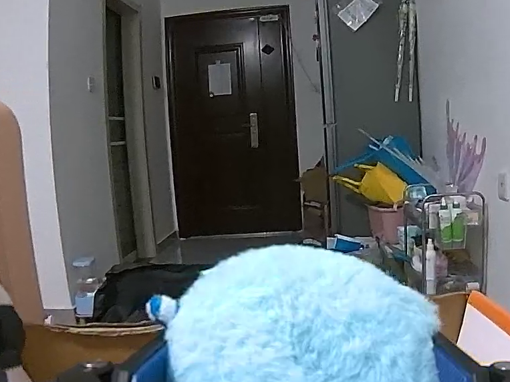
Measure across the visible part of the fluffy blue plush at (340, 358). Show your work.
True size ≈ 6.5 cm
Opposite edges: (170, 364), (433, 356)
Apparent size = √((433 − 170)² + (364 − 356)²) = 263 px
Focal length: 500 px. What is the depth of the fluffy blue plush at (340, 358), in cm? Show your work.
Distance from the camera = focal length × true size / apparent size = 500 × 6.5 / 263 = 12.4 cm
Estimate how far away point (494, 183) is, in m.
1.676
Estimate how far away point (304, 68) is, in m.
4.338
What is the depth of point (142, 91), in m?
3.719
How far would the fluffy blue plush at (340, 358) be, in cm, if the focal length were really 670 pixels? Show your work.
Distance from the camera = focal length × true size / apparent size = 670 × 6.5 / 263 = 16.6 cm
